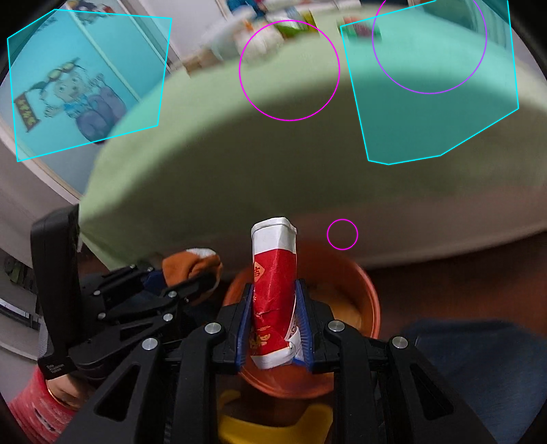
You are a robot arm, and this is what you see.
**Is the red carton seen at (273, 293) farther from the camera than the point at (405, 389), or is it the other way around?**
the red carton seen at (273, 293)

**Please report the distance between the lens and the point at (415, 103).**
10.9 cm

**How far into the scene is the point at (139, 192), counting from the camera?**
21.0 cm

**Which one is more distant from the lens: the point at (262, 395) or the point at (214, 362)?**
the point at (262, 395)

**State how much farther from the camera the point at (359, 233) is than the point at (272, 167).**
13.5 cm

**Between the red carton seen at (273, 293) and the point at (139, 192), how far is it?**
21.0 cm

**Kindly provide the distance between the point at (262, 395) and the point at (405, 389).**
56.3 cm

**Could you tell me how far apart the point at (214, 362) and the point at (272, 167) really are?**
16.6 cm

